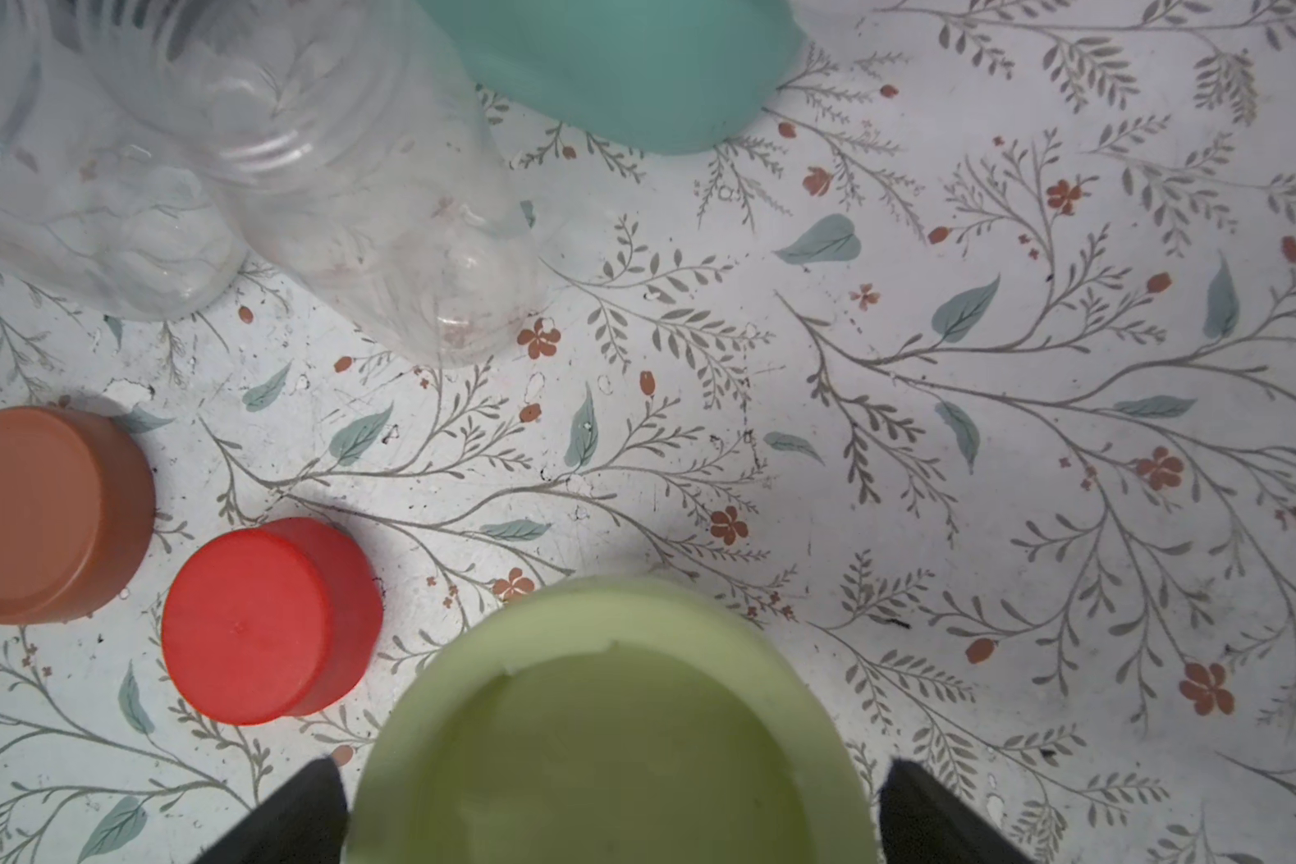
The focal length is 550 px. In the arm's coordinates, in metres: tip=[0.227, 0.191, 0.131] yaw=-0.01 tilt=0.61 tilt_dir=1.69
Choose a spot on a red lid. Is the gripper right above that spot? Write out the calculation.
Red lid: at (272, 603)
Spot straight below the gripper: (618, 795)
Offset right in the image: about -0.131 m
Offset up in the image: about 0.024 m
Image right, in the arm's axes = (cos(yaw), sin(yaw)) = (cos(-0.01), sin(-0.01)) = (1.000, -0.010)
Image up, in the arm's axes = (-sin(yaw), cos(yaw)) = (0.010, 1.000)
Move = offset right * image right + offset up * image up = -0.131 * (1.000, -0.010) + 0.024 * (0.010, 1.000) = (-0.131, 0.025) m
Target = tip + move = (0.227, 0.191) + (-0.131, 0.025) = (0.096, 0.216) m
Distance to move = sqrt((-0.131)^2 + 0.025^2) = 0.133 m
Lined up (within 0.02 m)? 0.133 >= 0.02, so no
